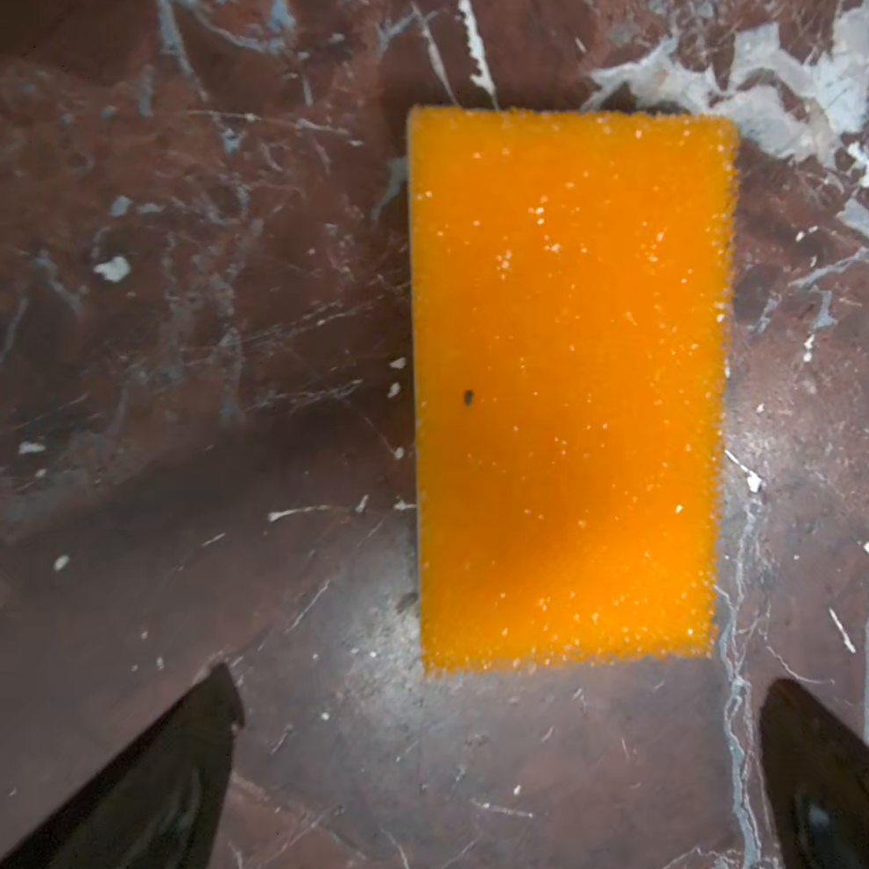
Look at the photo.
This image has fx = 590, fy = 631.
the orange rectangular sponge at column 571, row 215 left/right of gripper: Right
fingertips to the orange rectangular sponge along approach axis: 2.4 inches
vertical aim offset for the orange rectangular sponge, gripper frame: Up 2.4 inches
